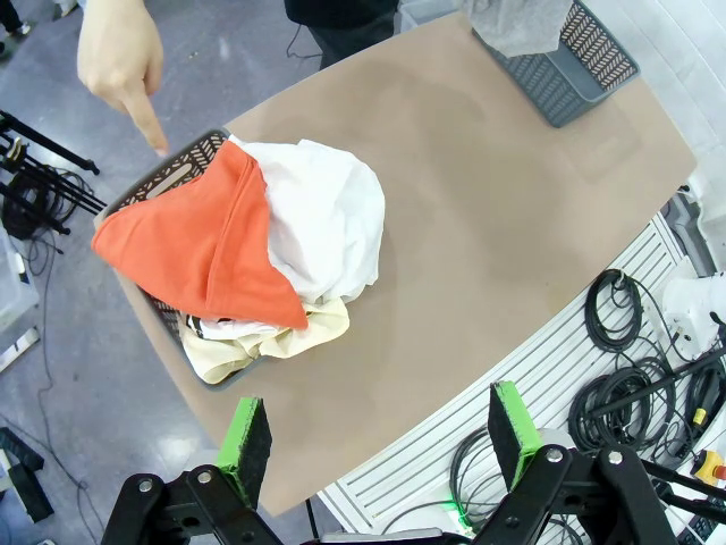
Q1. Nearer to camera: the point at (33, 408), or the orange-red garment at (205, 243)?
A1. orange-red garment at (205, 243)

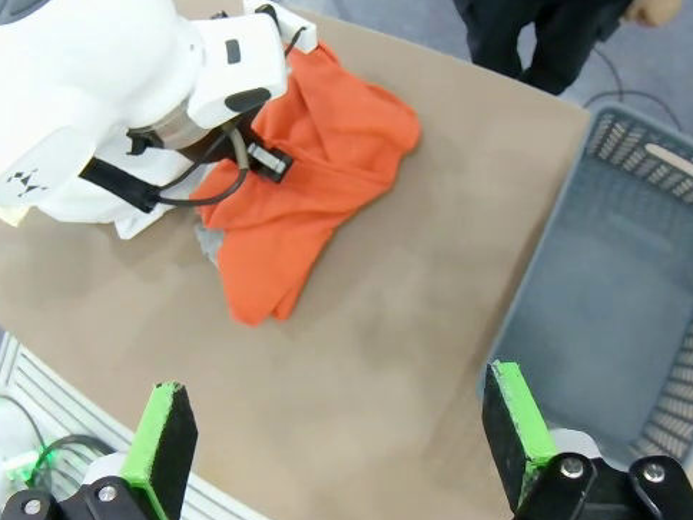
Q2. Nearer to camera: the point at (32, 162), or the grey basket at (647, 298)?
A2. point at (32, 162)

